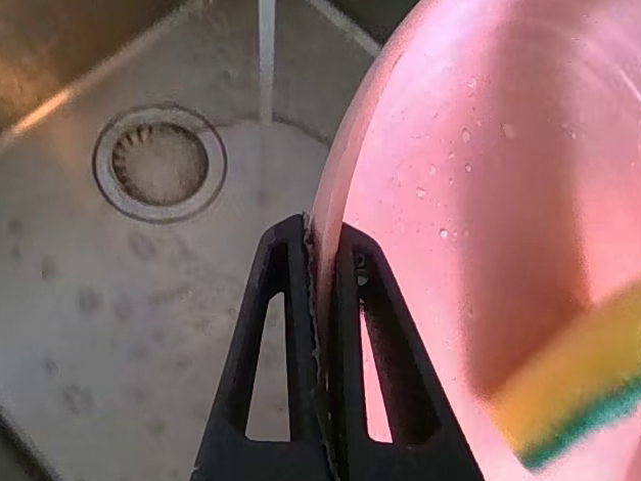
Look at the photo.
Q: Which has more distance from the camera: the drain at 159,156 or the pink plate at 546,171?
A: the drain
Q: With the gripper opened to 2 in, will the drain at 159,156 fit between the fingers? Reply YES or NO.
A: NO
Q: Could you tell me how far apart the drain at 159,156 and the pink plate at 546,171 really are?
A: 0.458 m
